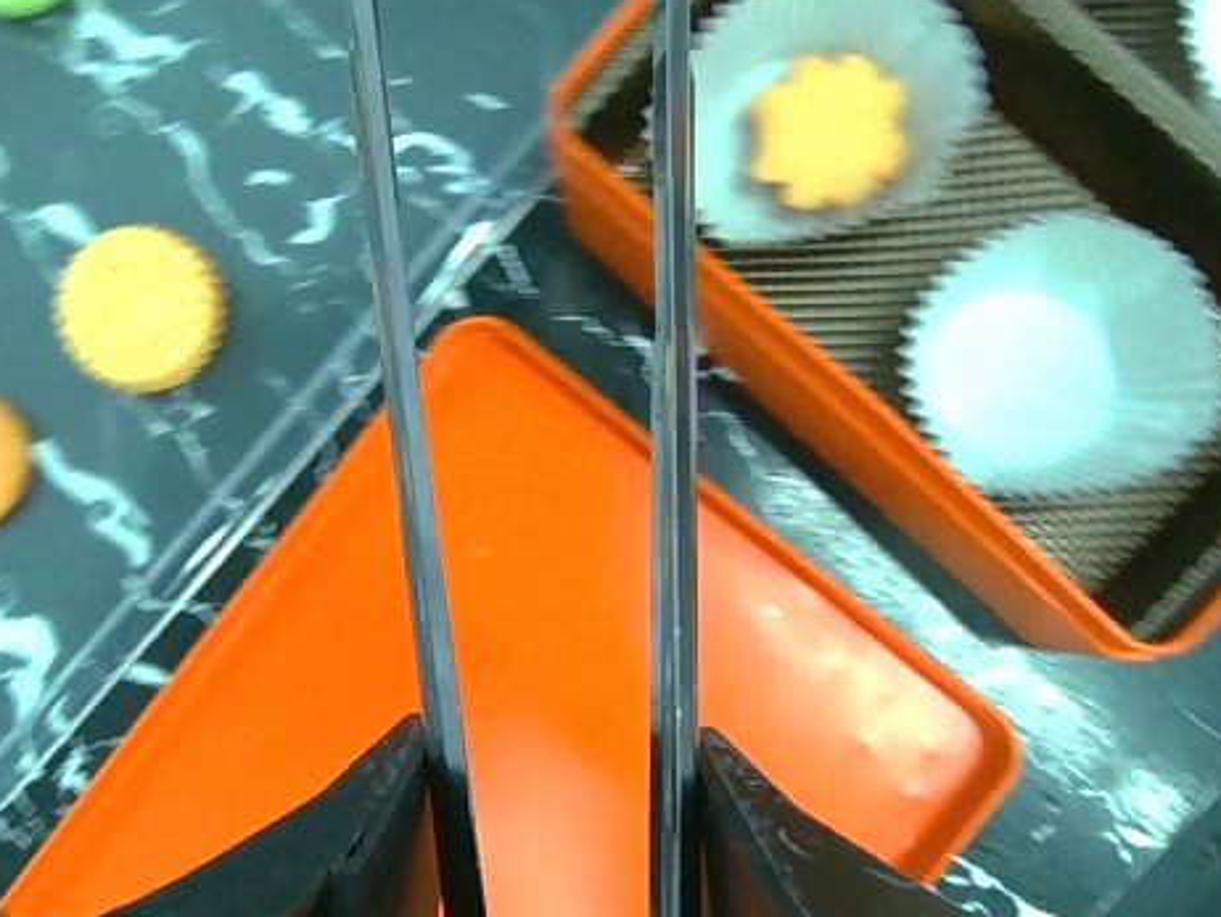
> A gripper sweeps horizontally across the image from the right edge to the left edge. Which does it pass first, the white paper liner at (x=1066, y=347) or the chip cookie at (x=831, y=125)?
the white paper liner
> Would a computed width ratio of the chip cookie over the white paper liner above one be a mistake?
yes
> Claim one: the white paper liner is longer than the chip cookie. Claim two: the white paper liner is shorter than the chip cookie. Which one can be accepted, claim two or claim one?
claim one
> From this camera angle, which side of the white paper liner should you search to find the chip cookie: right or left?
left
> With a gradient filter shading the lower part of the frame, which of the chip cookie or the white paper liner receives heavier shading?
the white paper liner
